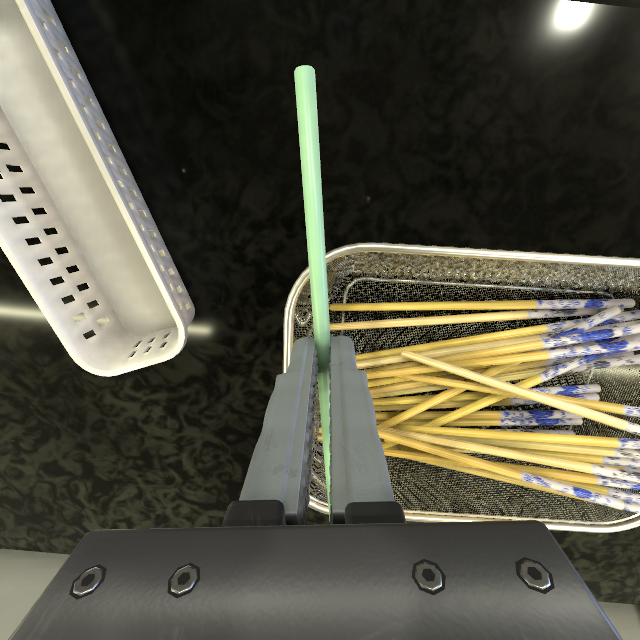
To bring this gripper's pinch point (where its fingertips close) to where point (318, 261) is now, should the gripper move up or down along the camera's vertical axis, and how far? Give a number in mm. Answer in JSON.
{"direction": "up", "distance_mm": 42}

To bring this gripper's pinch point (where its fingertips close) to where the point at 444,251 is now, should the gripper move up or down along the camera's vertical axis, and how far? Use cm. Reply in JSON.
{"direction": "up", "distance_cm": 6.0}

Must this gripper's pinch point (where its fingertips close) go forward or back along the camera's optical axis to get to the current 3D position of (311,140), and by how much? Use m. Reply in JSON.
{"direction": "back", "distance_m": 0.041}

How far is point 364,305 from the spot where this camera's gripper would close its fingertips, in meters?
0.122

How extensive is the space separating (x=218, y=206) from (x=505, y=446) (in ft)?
1.068

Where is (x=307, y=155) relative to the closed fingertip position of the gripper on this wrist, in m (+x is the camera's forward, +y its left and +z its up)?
(-0.040, 0.007, 0.081)

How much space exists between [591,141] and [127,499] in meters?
0.594

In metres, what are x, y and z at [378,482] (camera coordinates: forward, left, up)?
(0.076, -0.014, -0.038)

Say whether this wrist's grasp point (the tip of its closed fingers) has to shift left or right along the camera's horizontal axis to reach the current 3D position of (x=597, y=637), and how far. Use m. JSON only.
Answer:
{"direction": "right", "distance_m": 0.032}

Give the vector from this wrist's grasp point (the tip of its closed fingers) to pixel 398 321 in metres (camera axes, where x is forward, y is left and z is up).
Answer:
(0.117, -0.067, 0.015)

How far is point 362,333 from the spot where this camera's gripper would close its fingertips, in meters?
0.152

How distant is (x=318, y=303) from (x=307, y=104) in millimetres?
79

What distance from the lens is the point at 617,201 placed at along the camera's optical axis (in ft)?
0.883

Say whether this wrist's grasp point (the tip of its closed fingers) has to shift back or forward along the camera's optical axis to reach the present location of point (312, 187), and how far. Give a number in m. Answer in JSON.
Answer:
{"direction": "back", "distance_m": 0.036}

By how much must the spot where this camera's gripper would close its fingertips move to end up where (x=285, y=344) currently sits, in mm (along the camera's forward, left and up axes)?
(62, 27, -1)

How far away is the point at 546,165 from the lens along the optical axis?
0.261 m

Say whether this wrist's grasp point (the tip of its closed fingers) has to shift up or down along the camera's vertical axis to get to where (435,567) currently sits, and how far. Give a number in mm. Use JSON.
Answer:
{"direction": "down", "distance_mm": 21}

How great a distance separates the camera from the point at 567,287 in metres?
0.280

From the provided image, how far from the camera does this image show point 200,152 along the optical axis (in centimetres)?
26.4

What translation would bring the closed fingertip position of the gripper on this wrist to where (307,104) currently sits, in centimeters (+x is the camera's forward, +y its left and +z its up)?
(-4.5, 0.7, 9.8)
